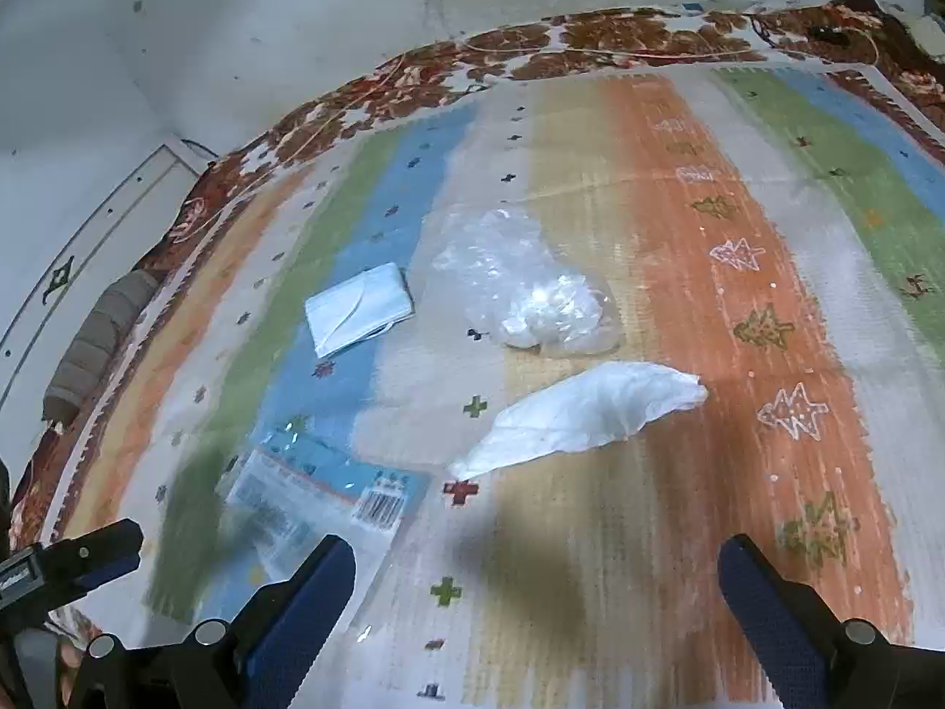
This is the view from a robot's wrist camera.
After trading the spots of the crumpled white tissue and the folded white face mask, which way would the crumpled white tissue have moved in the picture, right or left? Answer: left
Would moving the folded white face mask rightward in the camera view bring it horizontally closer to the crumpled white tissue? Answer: yes
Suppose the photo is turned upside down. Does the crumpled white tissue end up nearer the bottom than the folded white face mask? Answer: no
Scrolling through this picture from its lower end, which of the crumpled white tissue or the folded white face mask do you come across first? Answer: the crumpled white tissue
